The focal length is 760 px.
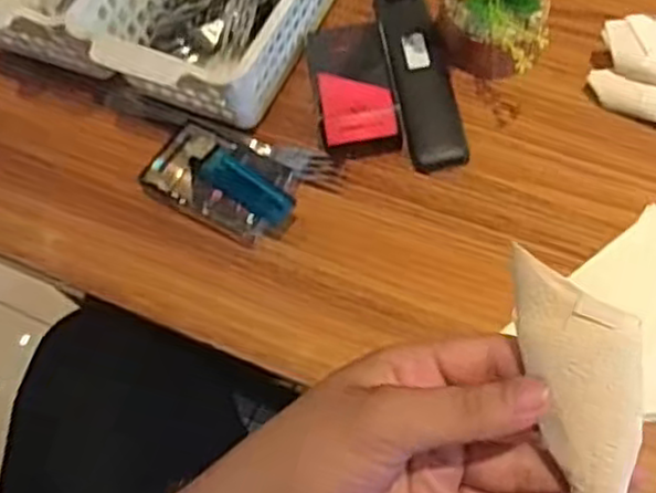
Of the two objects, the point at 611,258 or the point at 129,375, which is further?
the point at 129,375

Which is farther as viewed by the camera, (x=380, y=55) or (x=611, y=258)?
(x=380, y=55)

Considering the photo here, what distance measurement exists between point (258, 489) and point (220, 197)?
10.50 inches

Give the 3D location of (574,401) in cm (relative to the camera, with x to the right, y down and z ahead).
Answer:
(9.4, 6.0, 28.8)

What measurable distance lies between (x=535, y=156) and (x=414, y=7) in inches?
6.00

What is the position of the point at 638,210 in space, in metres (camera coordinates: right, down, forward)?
(0.214, -0.023, 0.500)

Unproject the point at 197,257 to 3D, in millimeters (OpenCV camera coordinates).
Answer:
(-81, 5, 533)

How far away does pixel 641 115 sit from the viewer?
1.706 feet

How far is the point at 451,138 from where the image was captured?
54.3 cm

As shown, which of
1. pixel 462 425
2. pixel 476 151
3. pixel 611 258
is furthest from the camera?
pixel 476 151

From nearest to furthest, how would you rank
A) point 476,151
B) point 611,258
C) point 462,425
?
point 462,425, point 611,258, point 476,151

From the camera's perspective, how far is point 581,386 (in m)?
0.285

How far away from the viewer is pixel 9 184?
1.913 ft

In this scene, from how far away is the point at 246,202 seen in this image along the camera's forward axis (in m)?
0.526

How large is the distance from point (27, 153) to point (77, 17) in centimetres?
11.2

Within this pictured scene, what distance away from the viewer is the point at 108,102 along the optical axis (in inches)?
23.34

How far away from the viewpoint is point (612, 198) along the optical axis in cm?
50.8

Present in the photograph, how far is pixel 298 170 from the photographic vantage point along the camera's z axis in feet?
1.764

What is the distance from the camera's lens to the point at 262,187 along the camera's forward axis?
0.524 metres

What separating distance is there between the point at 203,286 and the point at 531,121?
255mm

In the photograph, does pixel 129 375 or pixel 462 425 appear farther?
pixel 129 375

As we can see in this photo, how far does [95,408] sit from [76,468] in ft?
0.122

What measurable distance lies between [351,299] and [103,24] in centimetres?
25.0
